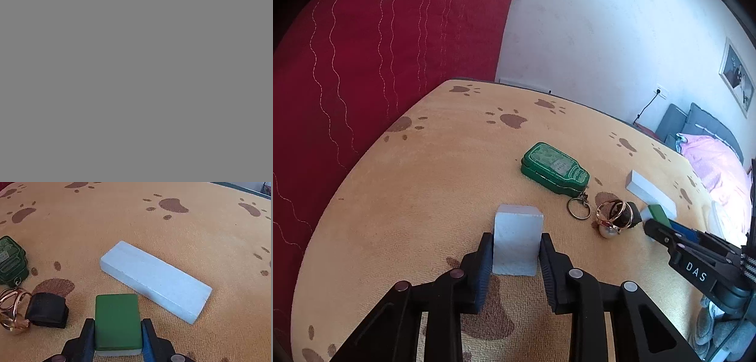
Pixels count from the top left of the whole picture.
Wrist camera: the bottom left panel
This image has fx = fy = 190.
the black cap at <48, 310> range from camera: 4.8 in
the green tile at <116, 320> grasp width: 1.1 in
the long white block at <156, 280> - width: 1.3 in
